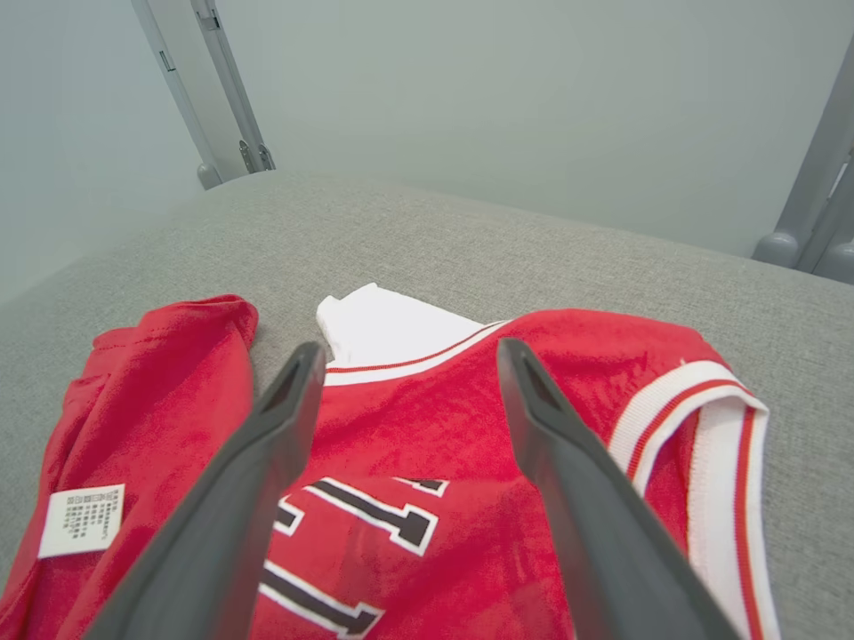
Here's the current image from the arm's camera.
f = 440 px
Q: Compared with 6 cm, is the white label wider?
A: Nope
Q: From the camera's view, compared with the white label, is the garment at <414, 548> right or left?
A: right
